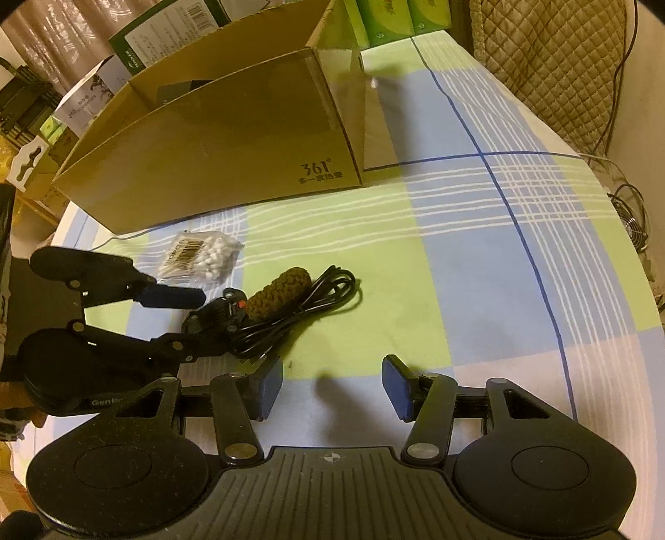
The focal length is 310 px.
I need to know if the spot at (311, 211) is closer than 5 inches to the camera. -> no
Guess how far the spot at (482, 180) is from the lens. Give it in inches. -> 8.7 inches
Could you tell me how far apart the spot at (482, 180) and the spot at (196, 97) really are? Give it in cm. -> 22.5 centimetres
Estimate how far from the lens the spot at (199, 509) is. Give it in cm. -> 3.9 centimetres
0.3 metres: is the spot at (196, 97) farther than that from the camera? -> no
